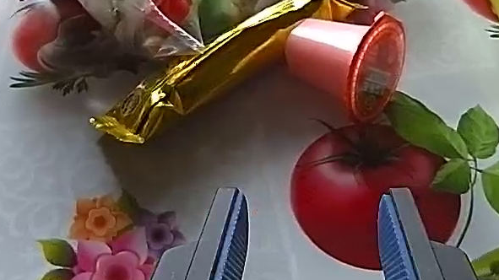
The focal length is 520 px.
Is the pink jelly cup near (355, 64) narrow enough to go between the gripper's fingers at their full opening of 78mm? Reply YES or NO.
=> YES
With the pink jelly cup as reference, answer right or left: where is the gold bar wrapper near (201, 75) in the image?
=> Left
